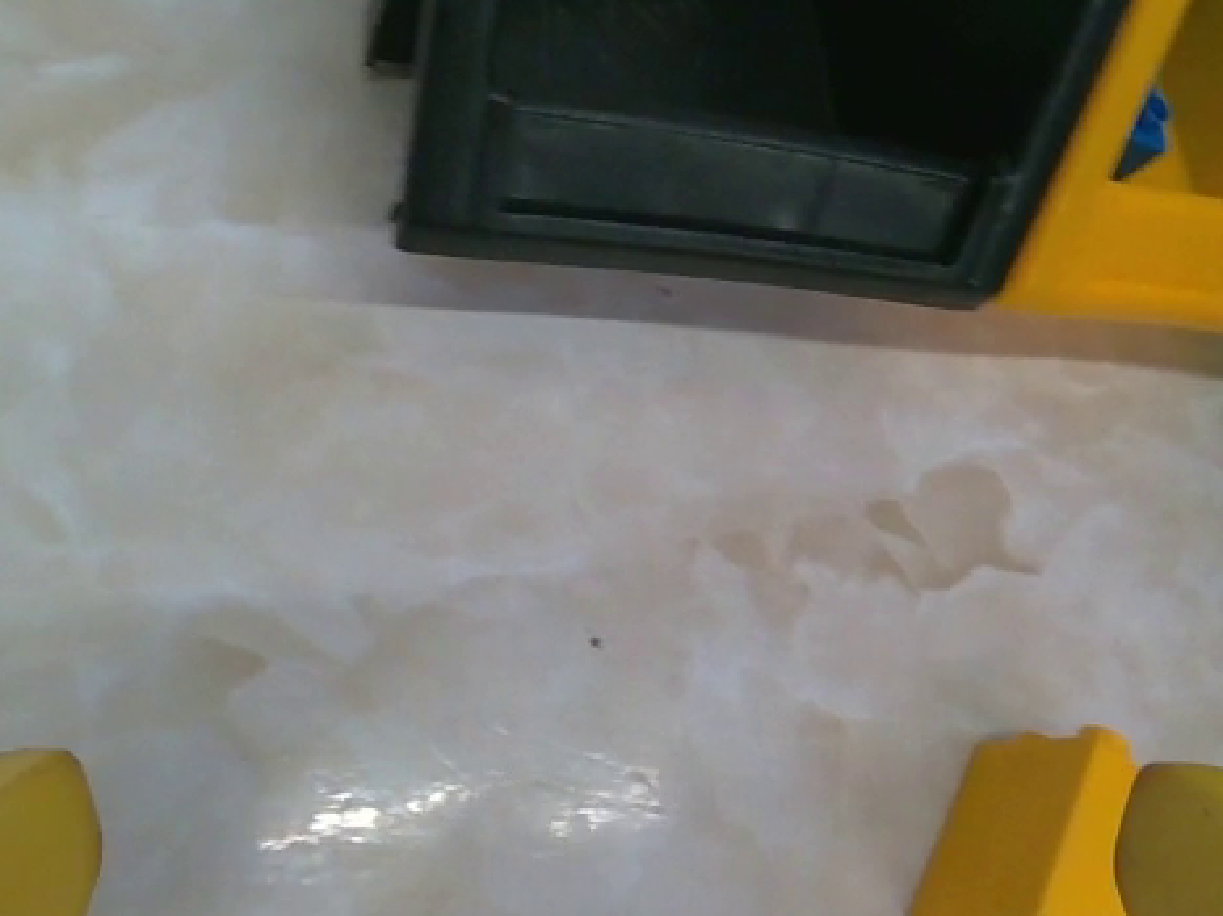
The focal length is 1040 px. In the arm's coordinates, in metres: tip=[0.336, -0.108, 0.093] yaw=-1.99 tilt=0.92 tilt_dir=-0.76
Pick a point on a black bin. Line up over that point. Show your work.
Black bin: pixel (696, 200)
Spot straight below the gripper: (403, 829)
Error right in the image ≈ 0.033 m
Error up in the image ≈ 0.100 m
Image right, in the arm's axes = (cos(yaw), sin(yaw)) = (cos(-1.99), sin(-1.99)) = (-0.407, -0.913)
Image up, in the arm's axes = (-sin(yaw), cos(yaw)) = (0.913, -0.407)
Move = error right · image right + error up · image up = 0.033 · (-0.407, -0.913) + 0.100 · (0.913, -0.407) = (0.078, -0.071) m
New position = tip + move = (0.336, -0.108) + (0.078, -0.071) = (0.414, -0.179) m
Distance to move = √(0.078² + (-0.071)²) = 0.105 m
Lined up already (within 0.02 m)? 0.105 ≥ 0.02, so no
